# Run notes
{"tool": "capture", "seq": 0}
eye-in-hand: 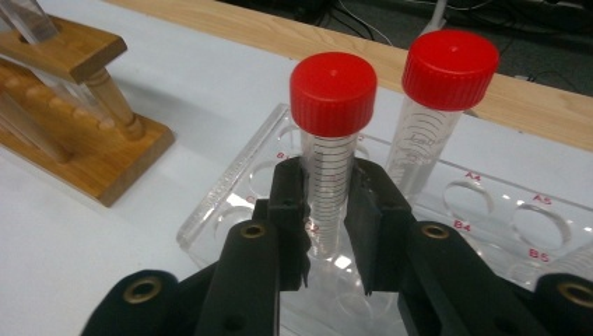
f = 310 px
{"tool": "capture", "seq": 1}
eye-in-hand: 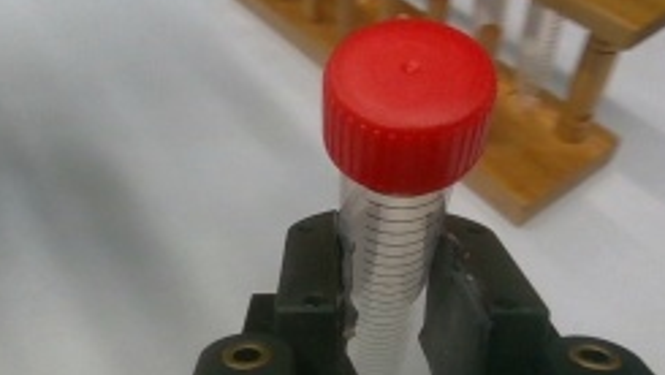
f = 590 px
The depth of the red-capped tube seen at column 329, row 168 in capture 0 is 8.0 centimeters.
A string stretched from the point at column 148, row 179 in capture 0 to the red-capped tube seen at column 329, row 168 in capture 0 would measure 17.4 centimeters.
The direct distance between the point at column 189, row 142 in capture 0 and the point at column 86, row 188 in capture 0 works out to 7.4 centimeters.
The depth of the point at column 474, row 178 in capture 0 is 11.8 centimeters.
